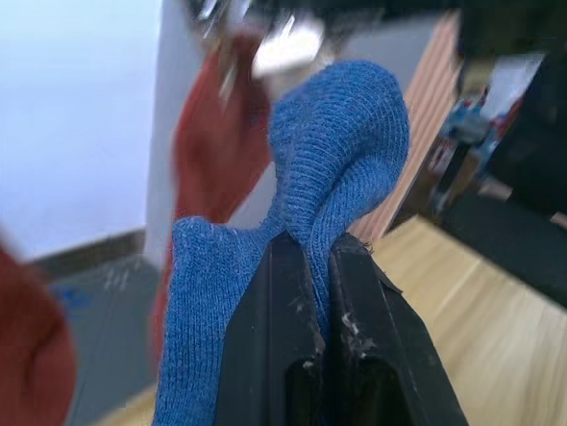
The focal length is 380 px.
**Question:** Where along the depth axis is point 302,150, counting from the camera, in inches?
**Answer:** 3.4

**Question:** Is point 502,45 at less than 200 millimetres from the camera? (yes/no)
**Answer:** Yes

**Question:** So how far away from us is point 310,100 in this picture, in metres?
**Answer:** 0.089

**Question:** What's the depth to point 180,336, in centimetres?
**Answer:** 8.7

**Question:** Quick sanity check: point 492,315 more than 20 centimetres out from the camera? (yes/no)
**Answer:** Yes

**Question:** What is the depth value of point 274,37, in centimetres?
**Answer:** 12.8

